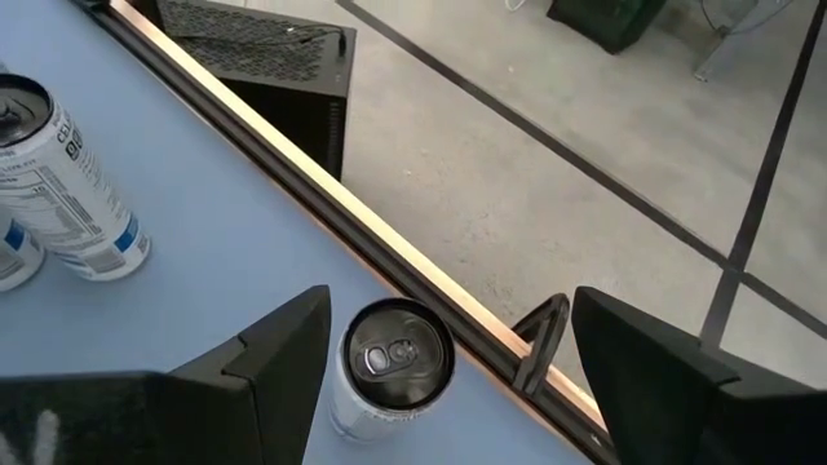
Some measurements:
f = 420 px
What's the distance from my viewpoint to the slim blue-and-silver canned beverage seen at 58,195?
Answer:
240 mm, roughly.
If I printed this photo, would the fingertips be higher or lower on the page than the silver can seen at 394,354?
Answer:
The fingertips are higher in the photo.
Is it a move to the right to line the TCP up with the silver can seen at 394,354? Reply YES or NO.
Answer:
NO
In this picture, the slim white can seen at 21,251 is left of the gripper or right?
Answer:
Confirmed: left.
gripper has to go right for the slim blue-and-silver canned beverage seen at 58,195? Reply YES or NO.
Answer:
NO
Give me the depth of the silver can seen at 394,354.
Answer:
Somewhere near 194 mm.
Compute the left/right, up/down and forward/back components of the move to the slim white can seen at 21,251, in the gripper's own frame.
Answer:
Move 303 mm to the left, 63 mm down and 182 mm forward.
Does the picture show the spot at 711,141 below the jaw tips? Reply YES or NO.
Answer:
NO.
